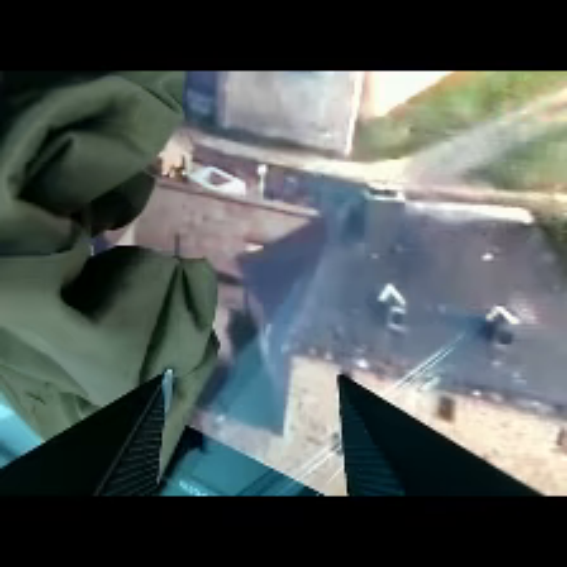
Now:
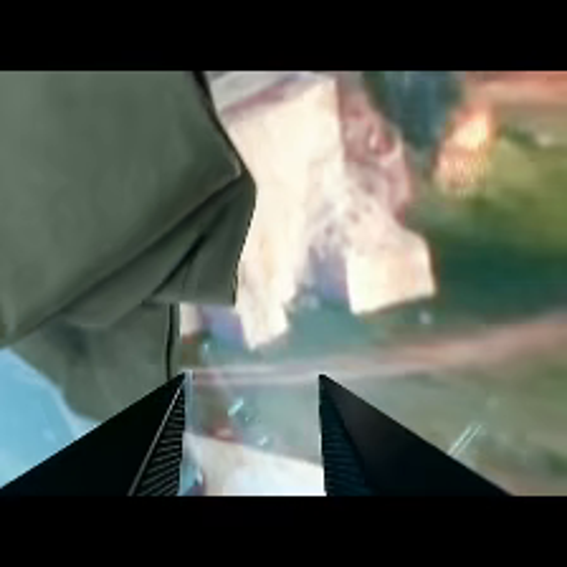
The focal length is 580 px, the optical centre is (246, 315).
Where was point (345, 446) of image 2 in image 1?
on the gripper
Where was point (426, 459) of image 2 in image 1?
on the gripper
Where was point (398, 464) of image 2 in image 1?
on the gripper
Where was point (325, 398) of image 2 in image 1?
on the gripper
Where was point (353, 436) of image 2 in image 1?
on the gripper
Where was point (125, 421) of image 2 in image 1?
on the gripper
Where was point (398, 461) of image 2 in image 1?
on the gripper
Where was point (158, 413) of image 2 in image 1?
on the gripper
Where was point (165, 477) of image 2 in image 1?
on the gripper
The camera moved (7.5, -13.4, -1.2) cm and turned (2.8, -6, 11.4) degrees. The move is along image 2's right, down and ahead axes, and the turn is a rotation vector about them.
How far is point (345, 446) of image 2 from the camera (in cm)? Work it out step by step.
In image 1: it moves with the camera, so can't triangulate
Depth ≈ 16.1 cm
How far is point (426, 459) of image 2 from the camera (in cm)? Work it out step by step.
In image 1: it moves with the camera, so can't triangulate
Depth ≈ 13.5 cm
